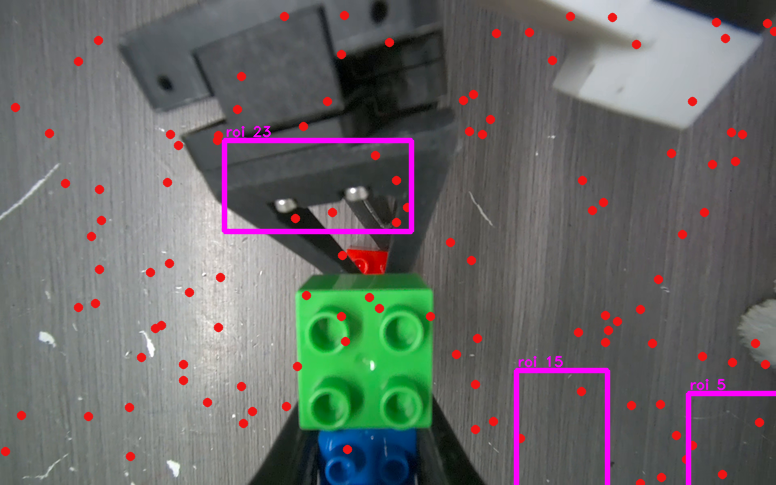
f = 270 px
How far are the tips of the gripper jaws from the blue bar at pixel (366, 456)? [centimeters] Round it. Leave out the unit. 2
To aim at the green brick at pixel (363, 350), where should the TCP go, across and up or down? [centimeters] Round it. 0 to the left / 4 up
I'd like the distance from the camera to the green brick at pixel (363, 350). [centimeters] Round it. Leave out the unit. 7
